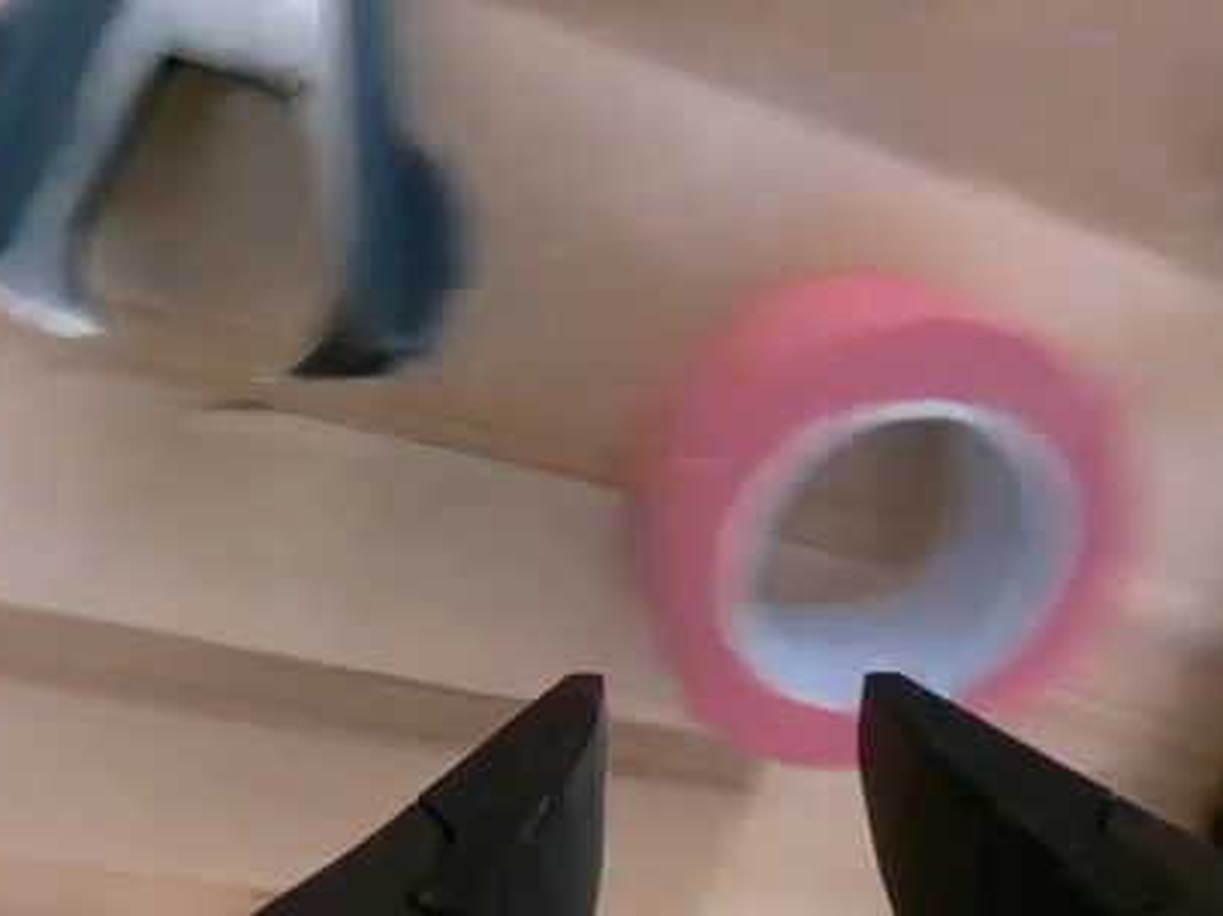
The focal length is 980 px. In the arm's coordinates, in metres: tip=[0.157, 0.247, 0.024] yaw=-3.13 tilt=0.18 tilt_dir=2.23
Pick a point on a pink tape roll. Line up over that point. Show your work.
Pink tape roll: at (893, 558)
Spot straight below the gripper: (733, 657)
Gap right in the image ≈ 0.025 m
Gap up in the image ≈ 0.003 m
Image right, in the arm's axes = (cos(yaw), sin(yaw)) = (cos(-3.13), sin(-3.13)) = (-1.000, -0.012)
Image up, in the arm's axes = (-sin(yaw), cos(yaw)) = (0.012, -1.000)
Move = gap right × image right + gap up × image up = 0.025 × (-1.000, -0.012) + 0.003 × (0.012, -1.000) = (-0.025, -0.003) m
New position = tip + move = (0.157, 0.247) + (-0.025, -0.003) = (0.132, 0.244) m
Distance to move = √((-0.025)² + (-0.003)²) = 0.025 m
Lined up already (within 0.02 m)? 0.025 ≥ 0.02, so no
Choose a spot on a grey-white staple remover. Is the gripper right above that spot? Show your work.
Grey-white staple remover: at (384, 218)
Spot straight below the gripper: (733, 657)
Gap right in the image ≈ -0.035 m
Gap up in the image ≈ 0.051 m
Image right, in the arm's axes = (cos(yaw), sin(yaw)) = (cos(-3.13), sin(-3.13)) = (-1.000, -0.012)
Image up, in the arm's axes = (-sin(yaw), cos(yaw)) = (0.012, -1.000)
Move = gap right × image right + gap up × image up = -0.035 × (-1.000, -0.012) + 0.051 × (0.012, -1.000) = (0.036, -0.051) m
New position = tip + move = (0.157, 0.247) + (0.036, -0.051) = (0.193, 0.196) m
Distance to move = √(0.036² + (-0.051)²) = 0.062 m
Lined up (within 0.02 m)? 0.062 ≥ 0.02, so no
